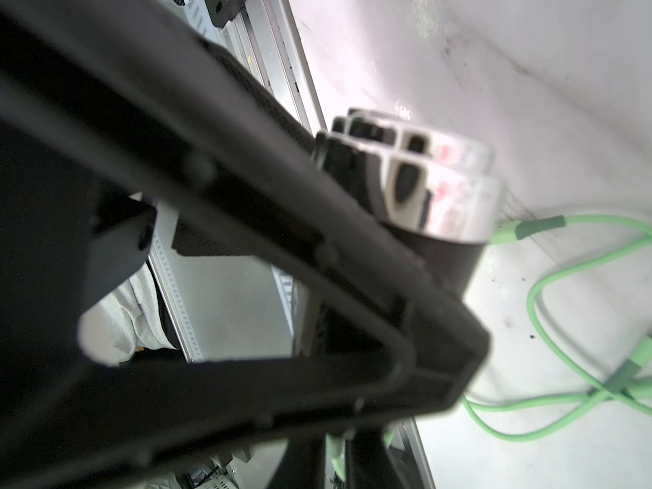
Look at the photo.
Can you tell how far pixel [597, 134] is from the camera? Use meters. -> Looks like 0.120 m.
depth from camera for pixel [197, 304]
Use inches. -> Close to 20.0 in.
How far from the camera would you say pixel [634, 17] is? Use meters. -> Depth: 0.103 m.
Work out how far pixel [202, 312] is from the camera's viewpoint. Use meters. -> About 0.505 m from the camera.
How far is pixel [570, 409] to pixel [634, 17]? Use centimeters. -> It's about 18.8 cm.
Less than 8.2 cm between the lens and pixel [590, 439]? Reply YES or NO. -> NO
